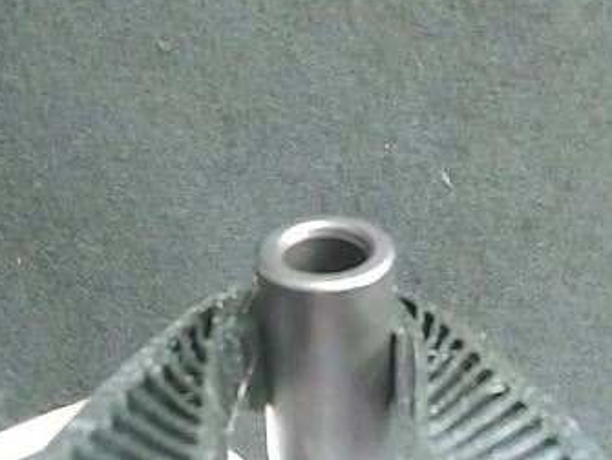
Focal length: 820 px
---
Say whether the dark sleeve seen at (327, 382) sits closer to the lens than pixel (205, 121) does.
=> yes
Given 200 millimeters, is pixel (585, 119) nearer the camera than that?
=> no
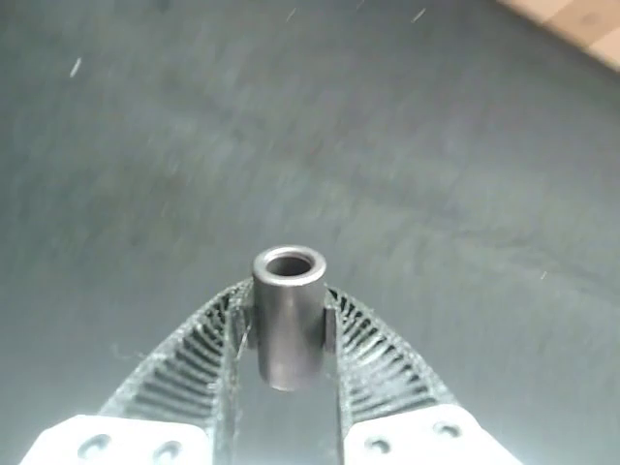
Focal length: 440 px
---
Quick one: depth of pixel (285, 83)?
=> approximately 234 millimeters
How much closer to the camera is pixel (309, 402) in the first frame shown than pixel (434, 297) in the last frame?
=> 112 millimeters
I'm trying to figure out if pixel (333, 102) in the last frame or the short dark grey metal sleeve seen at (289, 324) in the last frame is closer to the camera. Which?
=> the short dark grey metal sleeve seen at (289, 324) in the last frame
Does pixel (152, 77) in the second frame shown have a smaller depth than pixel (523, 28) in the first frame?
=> yes
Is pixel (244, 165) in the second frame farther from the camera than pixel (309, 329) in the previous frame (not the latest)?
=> yes
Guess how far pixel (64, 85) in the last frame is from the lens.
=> approximately 197 millimeters
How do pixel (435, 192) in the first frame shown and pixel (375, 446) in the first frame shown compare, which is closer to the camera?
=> pixel (375, 446) in the first frame shown
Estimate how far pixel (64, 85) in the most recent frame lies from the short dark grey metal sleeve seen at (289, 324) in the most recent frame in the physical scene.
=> approximately 162 millimeters
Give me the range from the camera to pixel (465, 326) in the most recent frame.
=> approximately 238 millimeters
